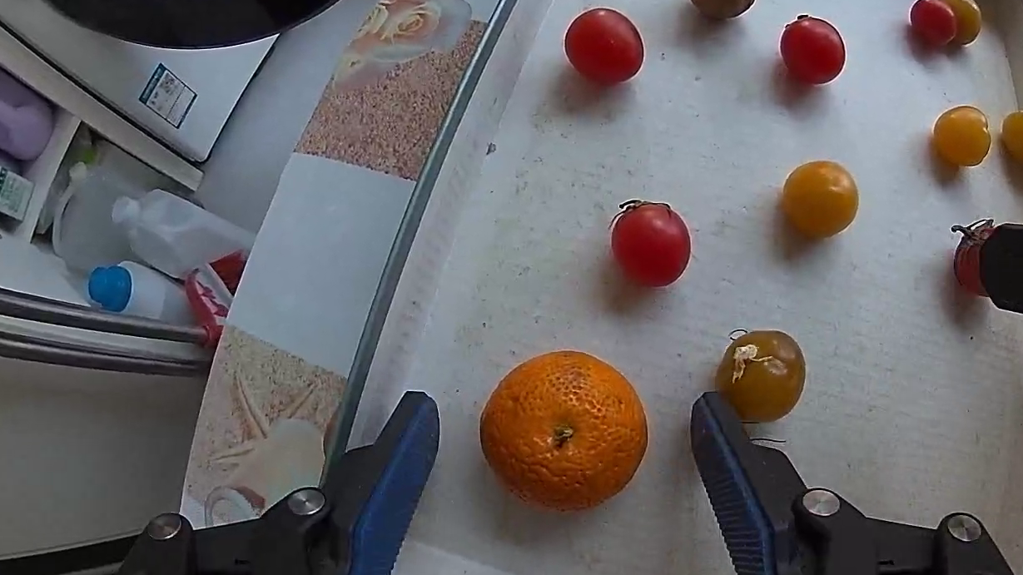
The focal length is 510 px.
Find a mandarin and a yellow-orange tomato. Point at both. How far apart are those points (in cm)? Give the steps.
Mandarin: pixel (561, 422), depth ≈ 10.0 cm
Yellow-orange tomato: pixel (820, 197), depth ≈ 12.4 cm
Gap across the image ≈ 8.5 cm
Depth gap = 12.4 − 10.0 = 2.4 cm
Total distance = √(gap across the image² + depth gap²) = √(8.5² + 2.4²) = 8.8 cm
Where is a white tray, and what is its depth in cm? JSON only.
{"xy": [936, 403], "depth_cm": 12.5}
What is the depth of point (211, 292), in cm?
50.8
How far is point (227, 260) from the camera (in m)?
0.597
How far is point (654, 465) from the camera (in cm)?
12.5
